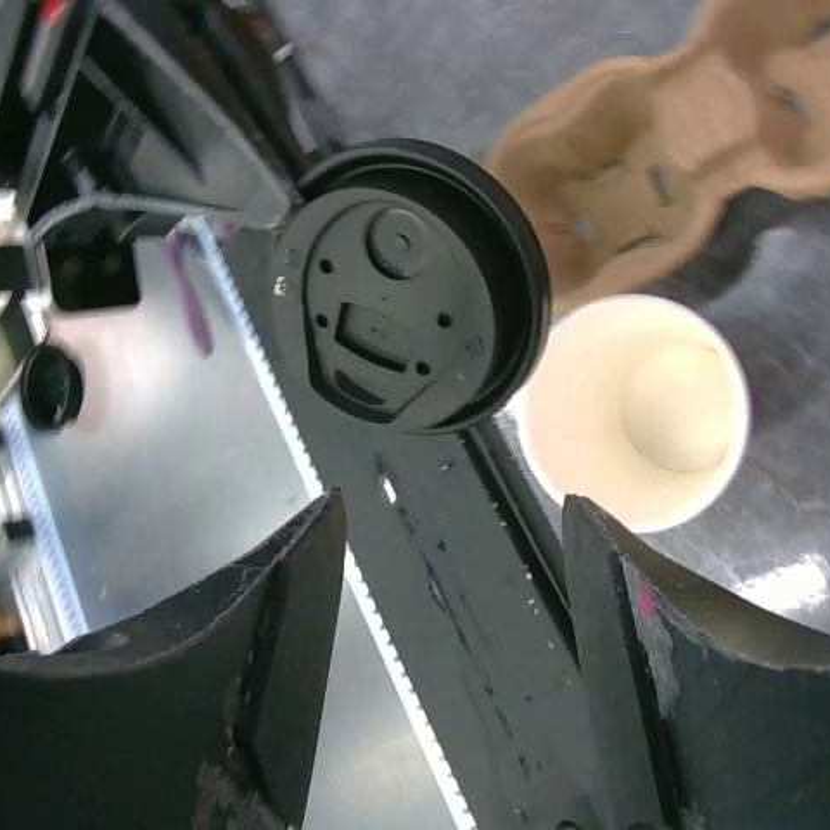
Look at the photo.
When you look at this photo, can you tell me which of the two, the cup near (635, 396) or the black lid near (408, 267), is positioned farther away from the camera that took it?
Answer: It would be the cup.
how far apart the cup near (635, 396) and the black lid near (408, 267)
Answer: The distance is about 0.194 meters.
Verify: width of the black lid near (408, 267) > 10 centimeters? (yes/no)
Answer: no
